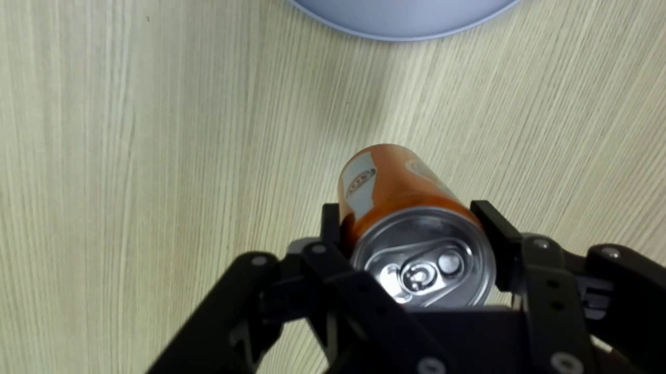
If I drew a straight line from the spot at pixel <325, 77> to the spot at pixel <354, 217>, how long would it be? Answer in centimetres. Just the number.

17.0

What's the depth of the spot at pixel <354, 217> in this frame? Answer in centimetres. Just the number.

14.8

Need depth of the spot at pixel <548, 69> from the camera. Answer in centimetres. Just the number.

28.5

